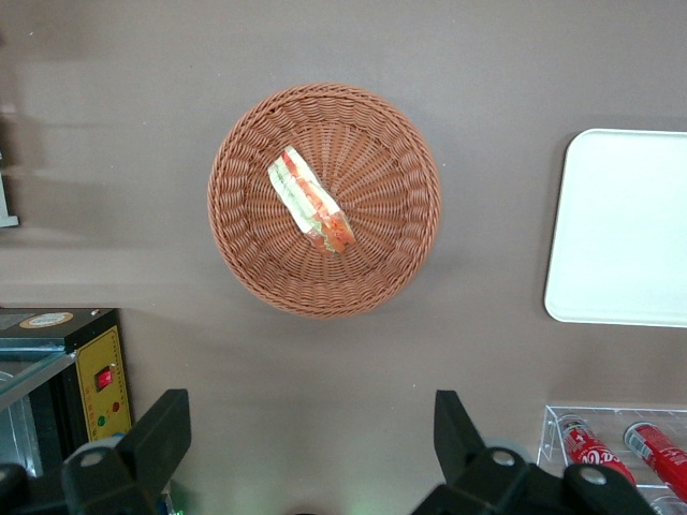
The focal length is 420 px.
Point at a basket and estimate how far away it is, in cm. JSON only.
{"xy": [392, 230], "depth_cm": 57.0}
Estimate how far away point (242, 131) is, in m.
0.51
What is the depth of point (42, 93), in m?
0.56
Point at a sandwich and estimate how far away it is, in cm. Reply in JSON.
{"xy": [309, 200], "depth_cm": 46.7}
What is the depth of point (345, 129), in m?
0.55
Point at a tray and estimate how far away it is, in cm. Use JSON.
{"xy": [623, 230], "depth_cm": 57.0}
